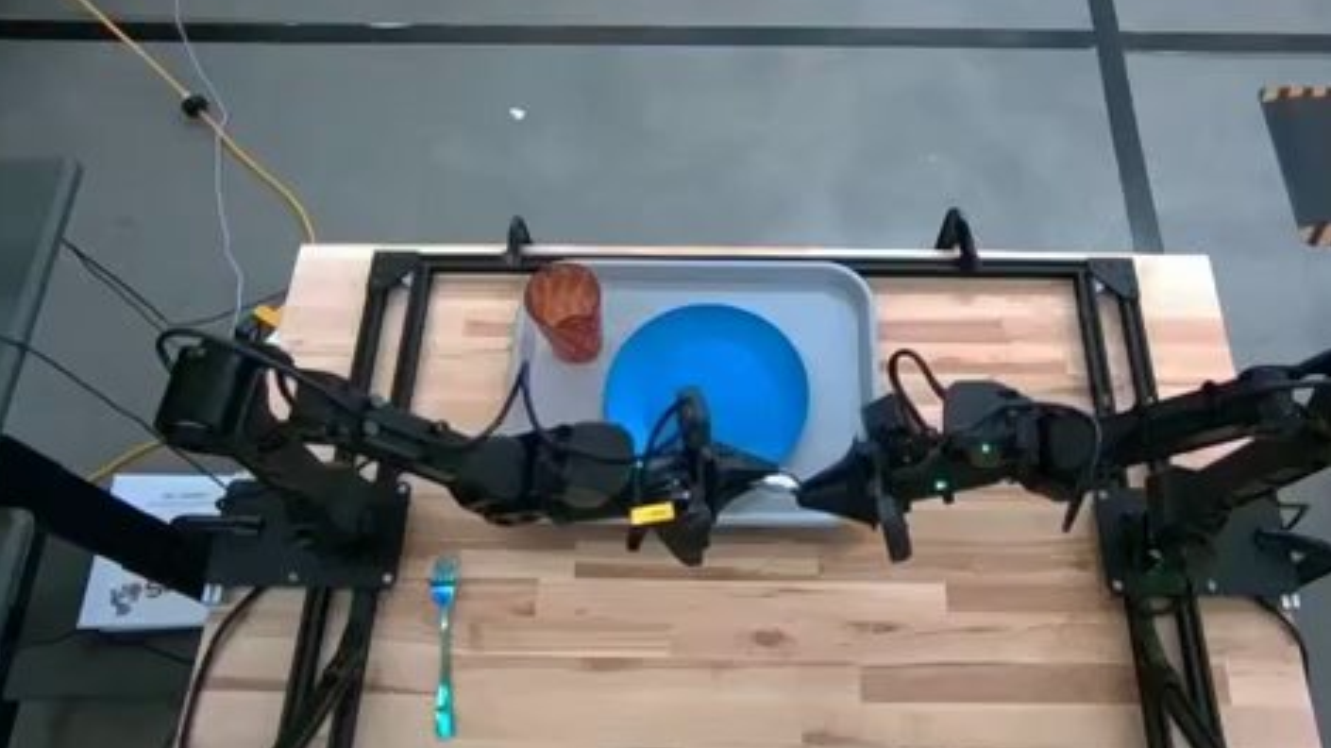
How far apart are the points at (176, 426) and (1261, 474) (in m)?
0.893
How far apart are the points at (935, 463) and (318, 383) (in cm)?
53.5
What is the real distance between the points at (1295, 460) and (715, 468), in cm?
49.7
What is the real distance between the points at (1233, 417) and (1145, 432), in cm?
7.2
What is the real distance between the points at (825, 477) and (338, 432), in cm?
44.5
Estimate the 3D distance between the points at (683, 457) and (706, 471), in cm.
2.5
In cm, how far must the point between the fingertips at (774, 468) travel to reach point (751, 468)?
3.1
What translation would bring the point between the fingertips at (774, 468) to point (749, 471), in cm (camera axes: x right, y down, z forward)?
-2.5, 0.1, -2.1
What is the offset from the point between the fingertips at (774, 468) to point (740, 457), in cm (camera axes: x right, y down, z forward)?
-3.3, -1.2, -1.2
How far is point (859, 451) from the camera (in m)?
0.880
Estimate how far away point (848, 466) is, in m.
0.888
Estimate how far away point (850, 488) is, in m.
0.855
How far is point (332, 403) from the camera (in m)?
0.690
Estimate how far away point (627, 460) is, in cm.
83.4
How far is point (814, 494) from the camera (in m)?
0.876
